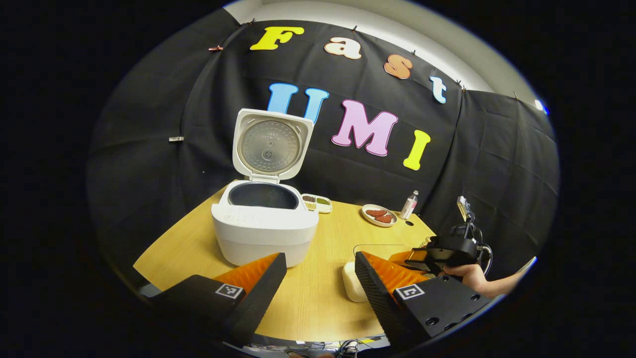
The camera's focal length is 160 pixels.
Quick one: depth of the spot at <249, 249> (inches)? Relative to the camera, the spot at <249, 249> sits at a depth of 10.8 in.
Determine the additional camera distance of the spot at <450, 209> over the spot at <262, 105>. Report lengths in inches. The extra depth of the spot at <450, 209> over the spot at <262, 105> is 10.7 in.
The spot at <419, 211> vs the spot at <400, 87>: is the first one nearer the camera? Write 1 for yes and 0 for no. 0
